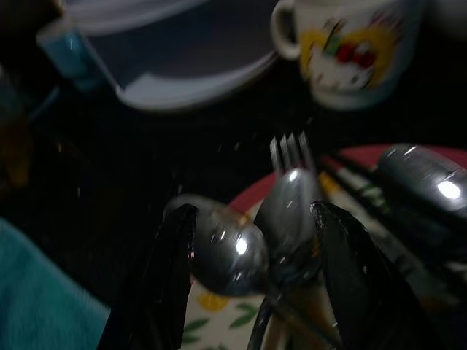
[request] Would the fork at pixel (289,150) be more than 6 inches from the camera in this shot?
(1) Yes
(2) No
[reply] 1
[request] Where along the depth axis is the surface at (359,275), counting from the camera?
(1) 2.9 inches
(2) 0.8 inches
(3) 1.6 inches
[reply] 1
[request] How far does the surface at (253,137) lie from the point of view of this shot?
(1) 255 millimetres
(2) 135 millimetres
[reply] 1
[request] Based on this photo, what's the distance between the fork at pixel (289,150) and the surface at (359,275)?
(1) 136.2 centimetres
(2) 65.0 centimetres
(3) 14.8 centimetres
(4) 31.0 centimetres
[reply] 3
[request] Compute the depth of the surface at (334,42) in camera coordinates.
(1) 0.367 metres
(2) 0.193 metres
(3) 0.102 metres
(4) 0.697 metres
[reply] 2
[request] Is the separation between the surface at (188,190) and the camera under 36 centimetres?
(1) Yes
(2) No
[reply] 1
